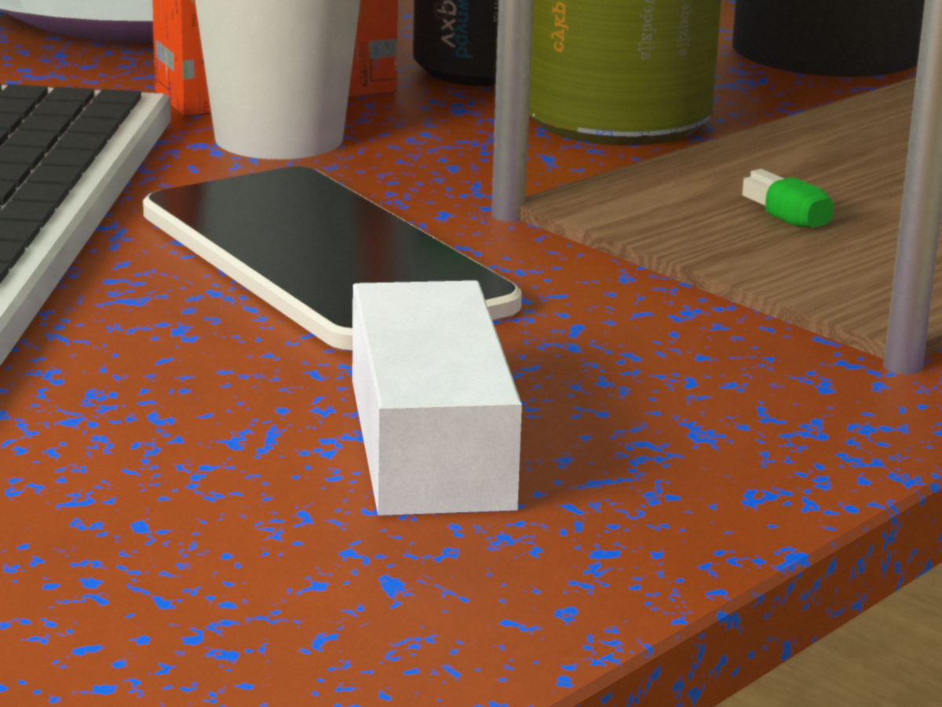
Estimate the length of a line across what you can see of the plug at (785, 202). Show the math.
Physical size ≈ 1.6 cm
Opposite edges: (778, 219), (796, 178)
Apparent size = √((796 - 778)² + (219 - 178)²) = 45 px
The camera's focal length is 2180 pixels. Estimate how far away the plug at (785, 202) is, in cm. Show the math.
Distance = focal length × physical size / apparent size = 2180 × 1.6 / 45 = 77.5 cm
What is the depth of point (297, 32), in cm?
82.6
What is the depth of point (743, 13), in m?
0.995
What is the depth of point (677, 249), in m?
0.758
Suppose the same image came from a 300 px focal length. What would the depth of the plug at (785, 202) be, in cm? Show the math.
Distance = focal length × physical size / apparent size = 300 × 1.6 / 45 = 10.7 cm
